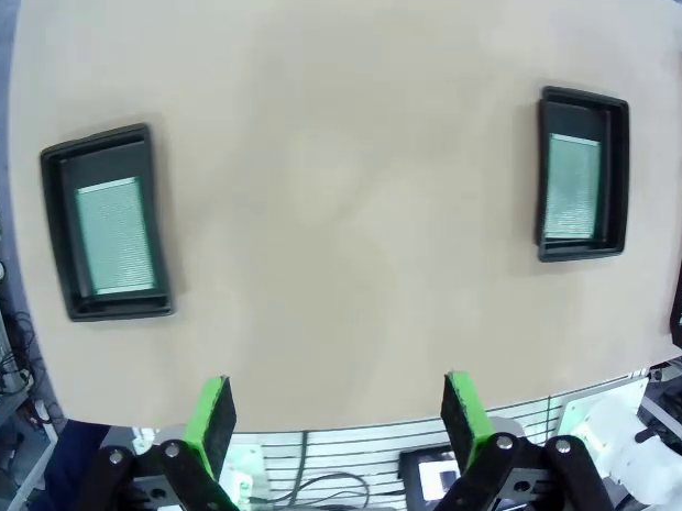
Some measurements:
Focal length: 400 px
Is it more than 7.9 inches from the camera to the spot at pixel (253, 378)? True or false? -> true
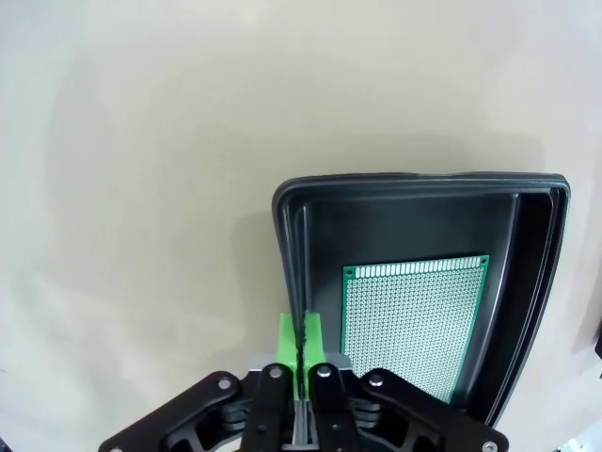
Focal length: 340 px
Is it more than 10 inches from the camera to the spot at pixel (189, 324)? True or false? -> false
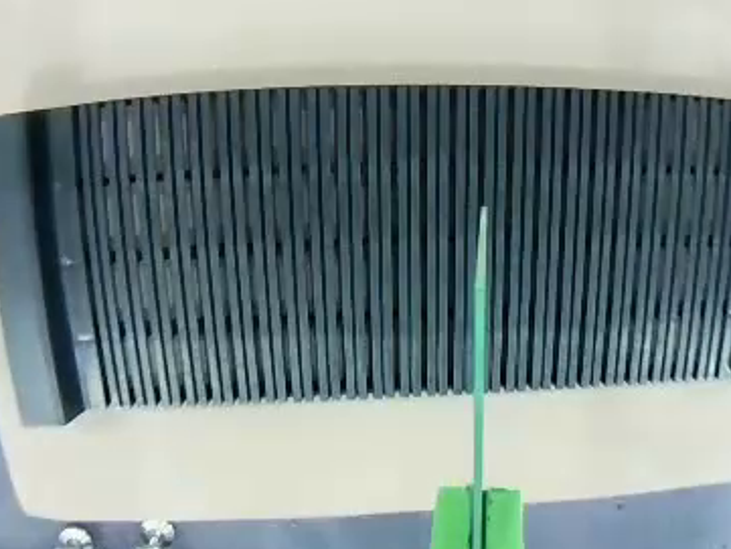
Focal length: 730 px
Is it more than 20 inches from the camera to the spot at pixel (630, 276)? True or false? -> false
